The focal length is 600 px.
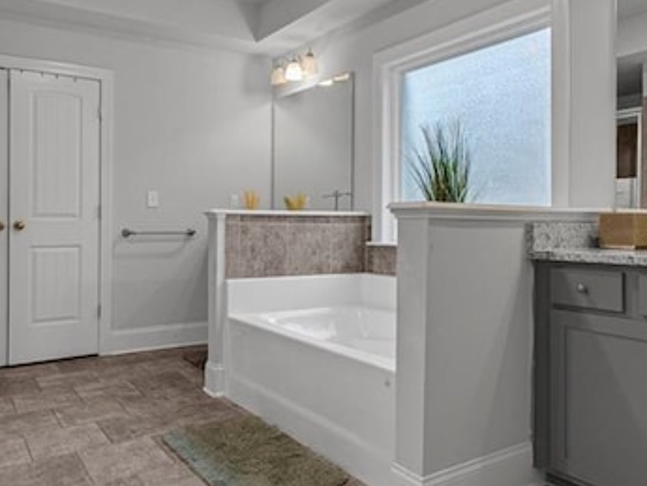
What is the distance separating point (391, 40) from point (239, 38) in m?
1.31

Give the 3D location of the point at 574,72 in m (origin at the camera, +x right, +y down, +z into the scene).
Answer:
(1.13, -0.77, 2.71)

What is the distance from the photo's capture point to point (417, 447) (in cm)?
193

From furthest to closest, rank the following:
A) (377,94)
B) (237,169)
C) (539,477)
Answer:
(237,169) → (377,94) → (539,477)

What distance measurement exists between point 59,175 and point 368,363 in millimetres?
2901

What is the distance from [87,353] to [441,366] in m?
3.16

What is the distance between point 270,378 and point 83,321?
2.00 meters

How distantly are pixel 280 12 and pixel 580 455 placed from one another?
3438 mm

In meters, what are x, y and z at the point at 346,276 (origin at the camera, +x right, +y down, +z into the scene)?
(0.14, 0.21, 3.88)

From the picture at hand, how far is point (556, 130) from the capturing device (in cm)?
282

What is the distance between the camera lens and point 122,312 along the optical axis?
4.44m

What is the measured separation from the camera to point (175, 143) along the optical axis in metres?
4.62

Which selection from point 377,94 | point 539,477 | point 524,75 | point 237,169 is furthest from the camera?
point 237,169

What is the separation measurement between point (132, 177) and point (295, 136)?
51.7 inches

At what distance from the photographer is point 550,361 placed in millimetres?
2172

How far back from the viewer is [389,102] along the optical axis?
154 inches

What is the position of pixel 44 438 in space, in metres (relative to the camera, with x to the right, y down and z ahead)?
(-1.26, 0.88, 2.70)

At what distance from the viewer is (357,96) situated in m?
4.11

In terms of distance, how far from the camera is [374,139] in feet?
13.1

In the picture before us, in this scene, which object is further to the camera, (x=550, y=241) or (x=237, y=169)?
(x=237, y=169)

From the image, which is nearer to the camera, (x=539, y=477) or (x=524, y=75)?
(x=539, y=477)

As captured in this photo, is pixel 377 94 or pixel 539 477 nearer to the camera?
pixel 539 477

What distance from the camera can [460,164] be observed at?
3486 mm
